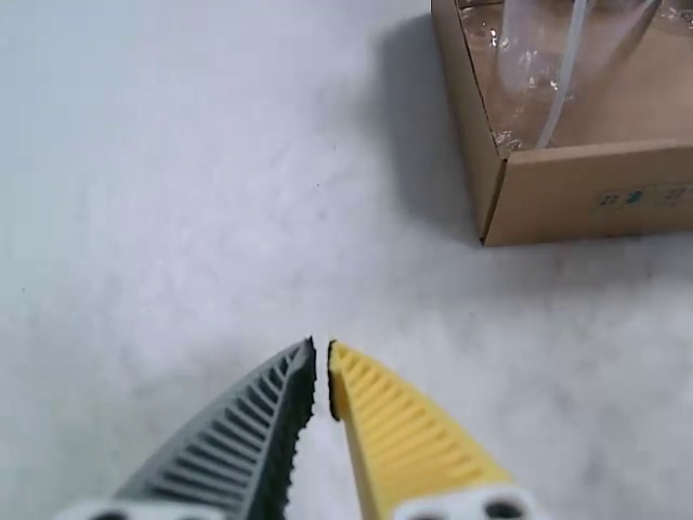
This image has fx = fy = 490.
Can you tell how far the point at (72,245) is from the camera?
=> 229 millimeters
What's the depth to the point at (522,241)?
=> 198 millimeters
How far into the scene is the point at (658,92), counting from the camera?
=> 230 millimeters
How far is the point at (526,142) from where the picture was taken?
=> 222 millimeters
